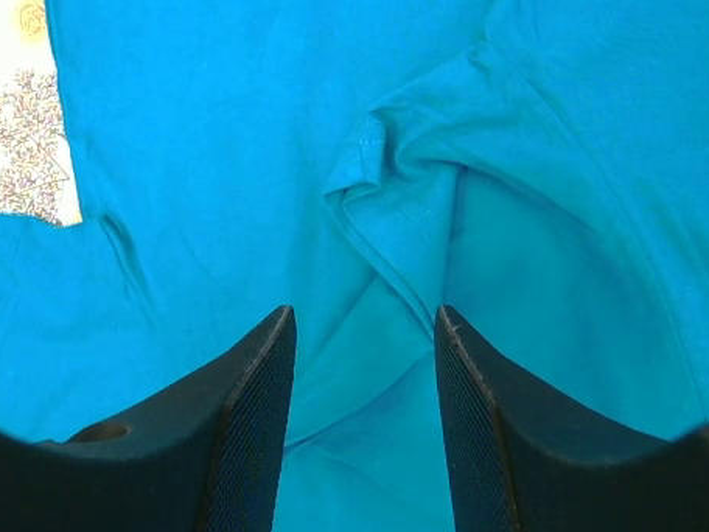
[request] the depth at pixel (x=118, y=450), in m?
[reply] 0.066 m
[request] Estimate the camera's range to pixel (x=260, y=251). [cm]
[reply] 24.9 cm
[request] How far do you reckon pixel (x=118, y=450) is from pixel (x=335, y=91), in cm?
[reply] 19.0 cm
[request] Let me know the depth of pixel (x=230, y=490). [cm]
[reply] 8.3 cm
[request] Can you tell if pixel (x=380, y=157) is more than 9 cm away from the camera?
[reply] yep
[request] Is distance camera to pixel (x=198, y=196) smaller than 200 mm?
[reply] nope
